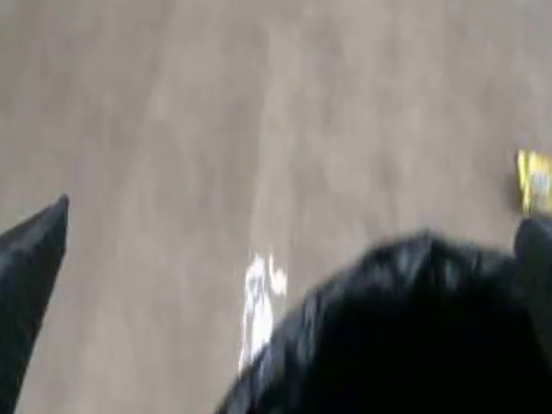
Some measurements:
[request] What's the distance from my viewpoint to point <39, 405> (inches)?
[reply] Looks like 19.5 inches.
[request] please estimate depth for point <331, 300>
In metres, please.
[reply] 0.260 metres.
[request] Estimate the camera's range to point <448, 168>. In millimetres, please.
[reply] The depth is 712 millimetres.
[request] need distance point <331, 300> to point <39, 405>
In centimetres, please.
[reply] Somewhere around 34.4 centimetres.
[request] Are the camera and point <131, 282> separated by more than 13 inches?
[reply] yes
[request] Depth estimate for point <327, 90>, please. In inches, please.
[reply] It's 29.8 inches away.
